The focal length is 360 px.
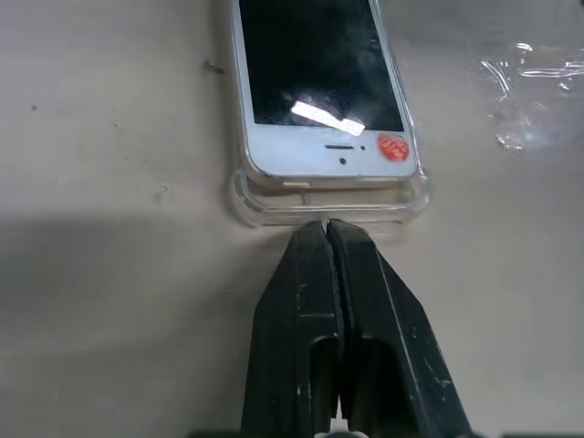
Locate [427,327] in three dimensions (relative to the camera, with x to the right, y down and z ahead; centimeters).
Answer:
(2.4, 1.9, 6.2)

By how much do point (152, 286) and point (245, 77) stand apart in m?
0.064

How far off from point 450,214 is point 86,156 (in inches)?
4.24

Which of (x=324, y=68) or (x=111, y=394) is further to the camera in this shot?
(x=324, y=68)

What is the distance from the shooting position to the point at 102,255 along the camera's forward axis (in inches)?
3.53

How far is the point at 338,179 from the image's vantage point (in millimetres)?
102

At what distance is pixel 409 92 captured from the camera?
130mm

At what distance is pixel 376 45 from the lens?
0.400ft

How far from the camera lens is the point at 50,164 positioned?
0.316 feet

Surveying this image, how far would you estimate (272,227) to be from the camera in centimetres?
10.1

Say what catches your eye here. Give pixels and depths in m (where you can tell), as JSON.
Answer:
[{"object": "clear plastic phone case", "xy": [273, 202]}, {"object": "white smartphone", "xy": [319, 87], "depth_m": 0.110}]

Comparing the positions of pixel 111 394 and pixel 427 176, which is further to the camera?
pixel 427 176

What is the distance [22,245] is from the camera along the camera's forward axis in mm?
87

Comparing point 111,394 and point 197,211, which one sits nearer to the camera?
point 111,394

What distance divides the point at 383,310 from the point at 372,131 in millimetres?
64

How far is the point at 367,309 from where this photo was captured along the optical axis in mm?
63

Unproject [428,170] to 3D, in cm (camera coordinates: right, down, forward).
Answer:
(4.5, -1.6, 11.7)

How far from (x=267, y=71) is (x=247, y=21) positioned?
0.066ft
